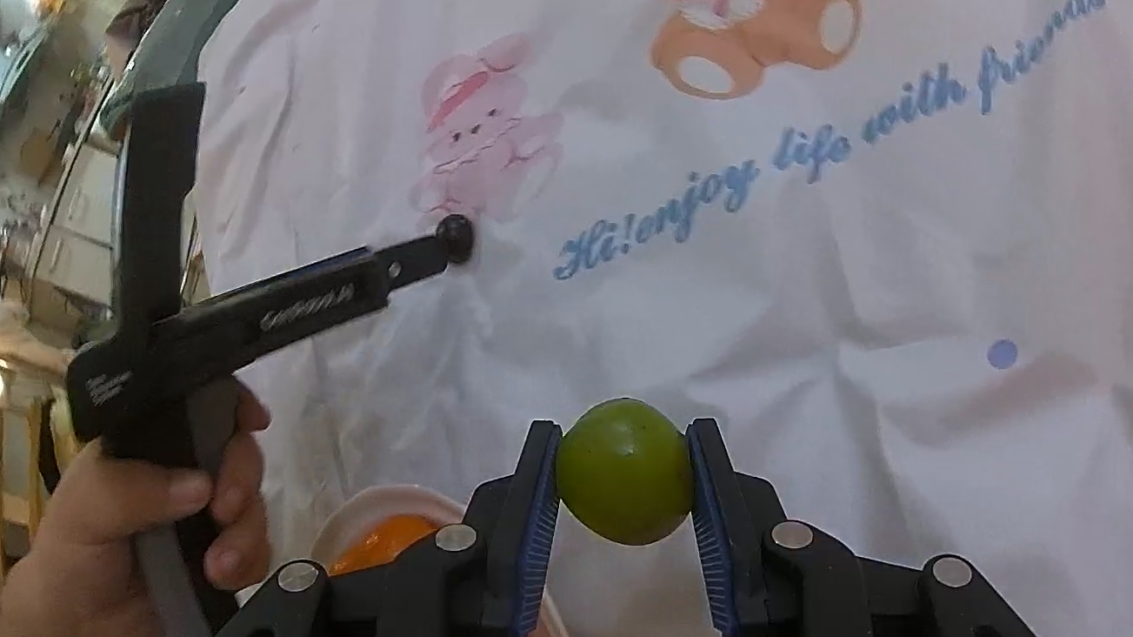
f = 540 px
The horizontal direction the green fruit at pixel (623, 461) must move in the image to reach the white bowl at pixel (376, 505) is left.
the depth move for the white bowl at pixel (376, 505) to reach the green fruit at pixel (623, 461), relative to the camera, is closer
